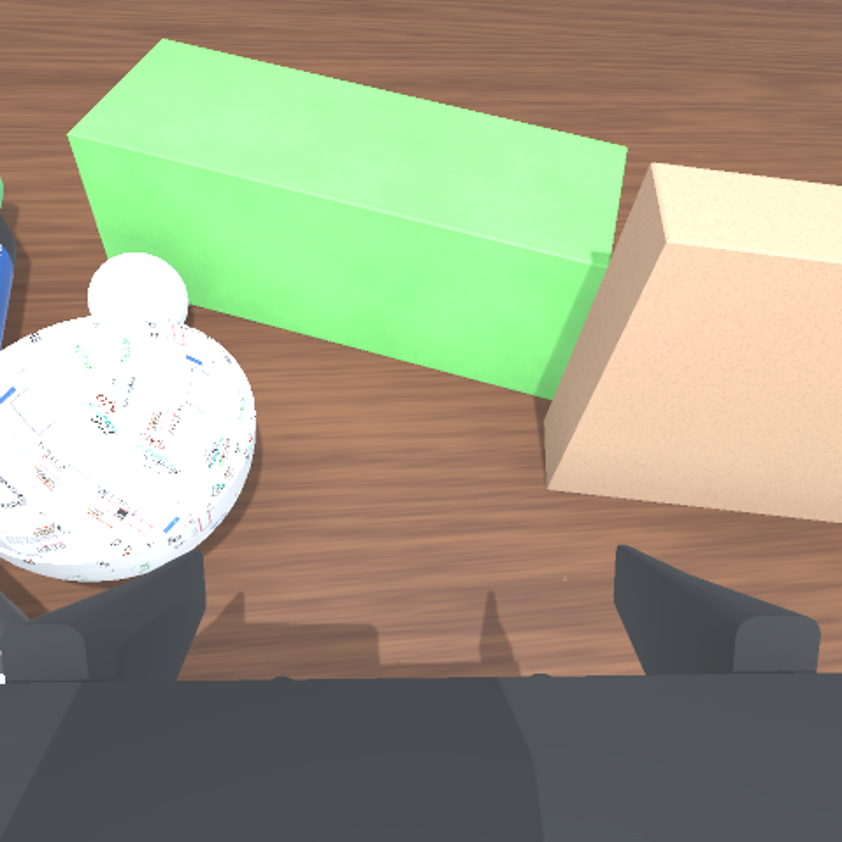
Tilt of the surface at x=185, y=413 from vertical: 35°
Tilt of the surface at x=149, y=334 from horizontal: 83°
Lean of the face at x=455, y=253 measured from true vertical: 0°
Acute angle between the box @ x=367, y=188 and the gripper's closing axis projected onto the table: 16°
